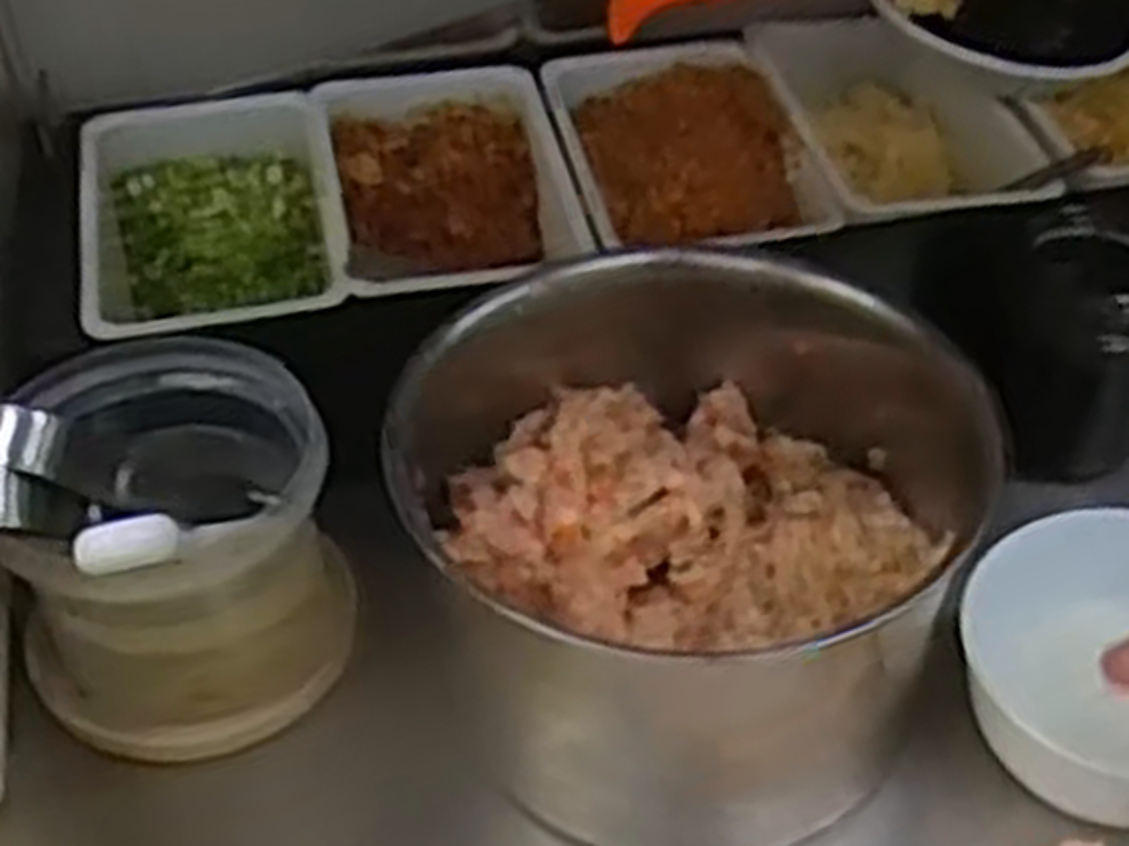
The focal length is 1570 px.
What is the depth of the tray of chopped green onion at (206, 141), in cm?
59.2
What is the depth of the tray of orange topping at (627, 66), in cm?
61.3
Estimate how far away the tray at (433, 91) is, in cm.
61.3
